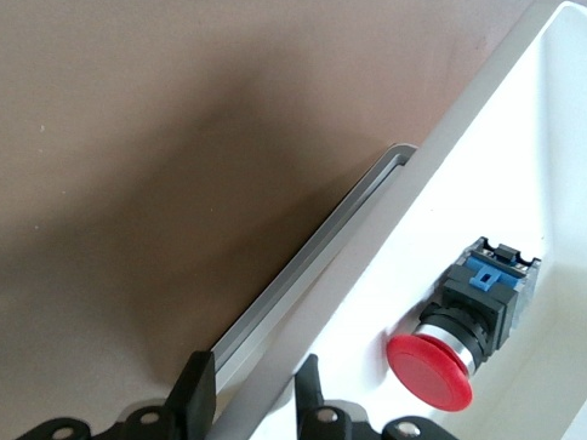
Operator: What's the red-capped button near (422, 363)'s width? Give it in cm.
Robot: 4.2 cm
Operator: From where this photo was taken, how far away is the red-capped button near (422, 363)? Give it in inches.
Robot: 8.3 in
